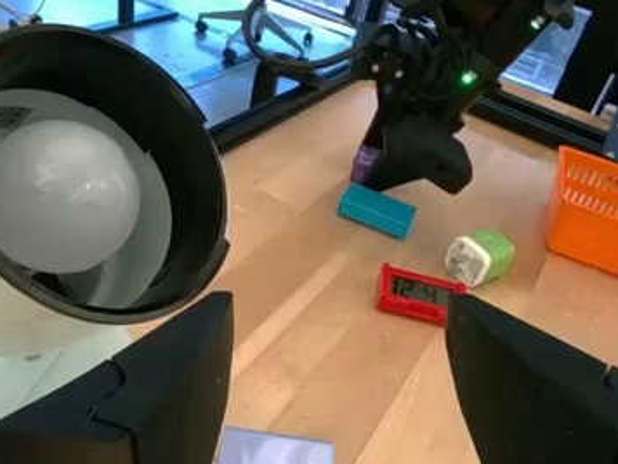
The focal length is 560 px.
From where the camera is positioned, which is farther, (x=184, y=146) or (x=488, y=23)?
(x=488, y=23)

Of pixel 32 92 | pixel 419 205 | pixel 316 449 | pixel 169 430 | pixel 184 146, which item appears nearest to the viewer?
pixel 169 430

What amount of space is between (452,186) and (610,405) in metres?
0.382

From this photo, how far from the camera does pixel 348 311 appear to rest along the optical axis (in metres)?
0.401

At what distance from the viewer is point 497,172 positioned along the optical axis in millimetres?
622

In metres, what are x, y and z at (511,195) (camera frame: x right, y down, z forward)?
(0.208, -0.038, 0.589)

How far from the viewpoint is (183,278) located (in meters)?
0.221

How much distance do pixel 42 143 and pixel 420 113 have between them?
0.317 m

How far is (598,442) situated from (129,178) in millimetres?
195

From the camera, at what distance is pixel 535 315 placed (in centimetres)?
44.3

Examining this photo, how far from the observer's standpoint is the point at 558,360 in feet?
0.250

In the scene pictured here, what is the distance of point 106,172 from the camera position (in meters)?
0.213

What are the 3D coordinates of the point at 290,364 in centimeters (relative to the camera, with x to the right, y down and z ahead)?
(-1.2, 8.2, 35.3)

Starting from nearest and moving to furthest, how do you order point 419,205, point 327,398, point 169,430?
point 169,430, point 327,398, point 419,205

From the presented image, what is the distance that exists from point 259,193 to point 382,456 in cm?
25.0

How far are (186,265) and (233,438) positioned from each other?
0.098 m

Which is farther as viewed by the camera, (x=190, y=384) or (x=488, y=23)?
(x=488, y=23)

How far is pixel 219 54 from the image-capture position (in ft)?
9.770

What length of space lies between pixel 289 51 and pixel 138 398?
125.51 inches

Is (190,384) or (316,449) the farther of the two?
(316,449)

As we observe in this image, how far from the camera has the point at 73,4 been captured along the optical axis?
3110mm

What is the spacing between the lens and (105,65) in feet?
0.725

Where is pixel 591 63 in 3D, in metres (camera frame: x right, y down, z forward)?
(0.514, -0.308, 1.034)
